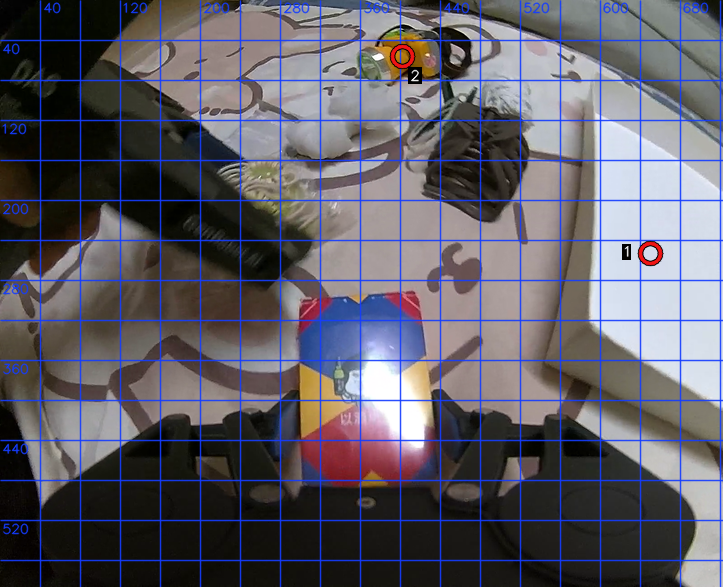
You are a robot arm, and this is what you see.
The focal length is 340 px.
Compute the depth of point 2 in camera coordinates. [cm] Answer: ~27.8 cm
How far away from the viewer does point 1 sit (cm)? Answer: ~18.6 cm
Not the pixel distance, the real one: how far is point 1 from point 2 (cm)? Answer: ~30.2 cm
